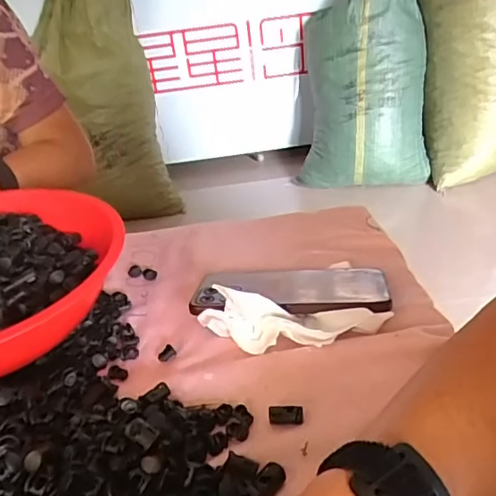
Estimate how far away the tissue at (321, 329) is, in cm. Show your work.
Edges: (208, 309), (373, 334)
Real size across the line of sight: about 12.5 cm
Apparent size = sqrt((373 - 208)^2 + (334 - 309)^2) = 167 px
Focal length: about 510 px
Distance from the camera = focal length * real size / apparent size = 510 * 12.5 / 167 = 38.2 cm
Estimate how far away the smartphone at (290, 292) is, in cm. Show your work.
Edges: (195, 293), (388, 289)
Real size across the line of sight: about 16.5 cm
Apparent size = sqrt((388 - 195)^2 + (293 - 289)^2) = 193 px
Distance from the camera = focal length * real size / apparent size = 510 * 16.5 / 193 = 43.6 cm
